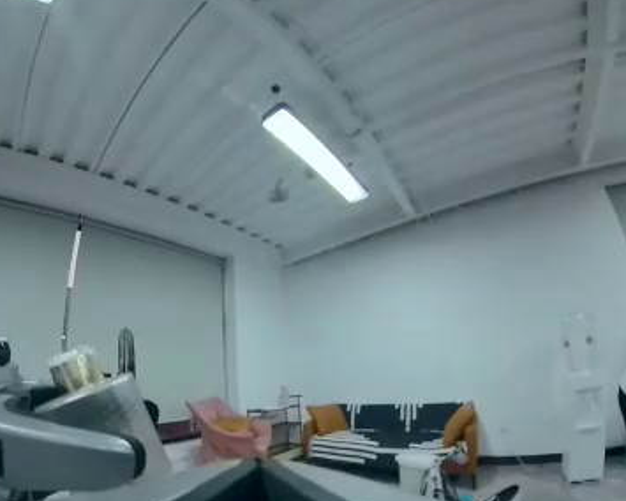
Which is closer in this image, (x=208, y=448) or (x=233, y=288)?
(x=208, y=448)

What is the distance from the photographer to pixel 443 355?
263.6 cm

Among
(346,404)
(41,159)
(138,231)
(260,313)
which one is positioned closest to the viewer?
(41,159)

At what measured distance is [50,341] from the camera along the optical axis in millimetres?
1458

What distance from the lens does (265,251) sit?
12.696 ft

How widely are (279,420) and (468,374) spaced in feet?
7.590

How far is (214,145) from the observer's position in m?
2.188

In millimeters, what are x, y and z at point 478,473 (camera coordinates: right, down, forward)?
(1694, 1930, 1782)

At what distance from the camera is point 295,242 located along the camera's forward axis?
13.234 feet

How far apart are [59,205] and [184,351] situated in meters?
1.945

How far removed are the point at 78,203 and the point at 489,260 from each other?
4.070 m

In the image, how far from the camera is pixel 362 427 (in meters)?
2.659

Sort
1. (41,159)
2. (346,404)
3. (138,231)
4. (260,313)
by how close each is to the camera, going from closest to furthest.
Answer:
(41,159)
(138,231)
(346,404)
(260,313)

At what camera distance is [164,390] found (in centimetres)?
215.1

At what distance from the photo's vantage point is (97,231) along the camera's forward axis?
2167 millimetres

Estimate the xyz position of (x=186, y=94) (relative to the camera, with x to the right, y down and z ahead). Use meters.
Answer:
(-0.827, -1.146, 1.710)

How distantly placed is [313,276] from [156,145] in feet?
8.573

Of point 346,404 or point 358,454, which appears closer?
point 358,454

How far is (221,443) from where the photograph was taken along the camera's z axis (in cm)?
173.5

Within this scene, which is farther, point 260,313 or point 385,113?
point 260,313

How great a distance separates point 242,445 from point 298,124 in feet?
8.000

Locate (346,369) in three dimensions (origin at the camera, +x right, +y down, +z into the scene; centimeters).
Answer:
(46.3, 147.1, 313.7)

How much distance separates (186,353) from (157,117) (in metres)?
2.292
